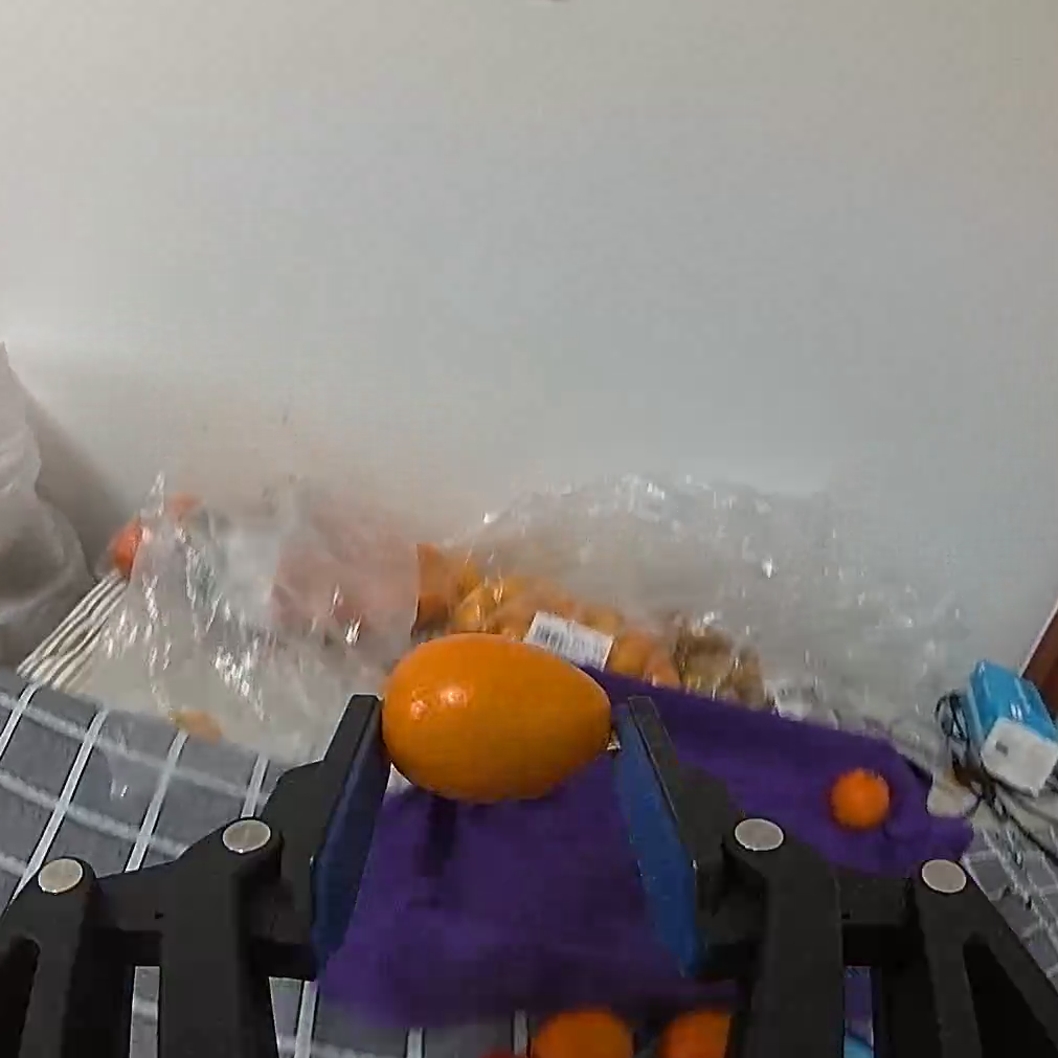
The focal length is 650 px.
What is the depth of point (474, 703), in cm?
10.1
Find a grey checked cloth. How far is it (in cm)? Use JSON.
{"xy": [25, 773], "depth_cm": 22.3}
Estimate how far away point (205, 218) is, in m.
0.411
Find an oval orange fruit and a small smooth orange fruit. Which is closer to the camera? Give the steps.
Oval orange fruit: pixel (485, 717), depth ≈ 10.0 cm
Small smooth orange fruit: pixel (583, 1052), depth ≈ 18.0 cm
Compare the depths: 10.0 < 18.0
Closer: oval orange fruit
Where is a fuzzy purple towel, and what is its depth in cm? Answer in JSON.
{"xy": [444, 901], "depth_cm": 22.7}
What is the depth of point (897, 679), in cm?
48.1
